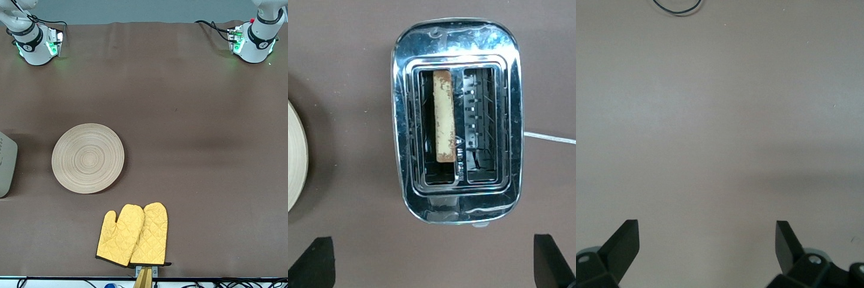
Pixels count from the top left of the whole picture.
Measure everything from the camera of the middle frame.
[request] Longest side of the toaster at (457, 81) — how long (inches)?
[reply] Approx. 9.7 inches.
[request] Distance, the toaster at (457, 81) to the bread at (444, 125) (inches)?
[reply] Approx. 2.1 inches.
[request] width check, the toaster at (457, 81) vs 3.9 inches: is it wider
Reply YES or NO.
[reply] YES.
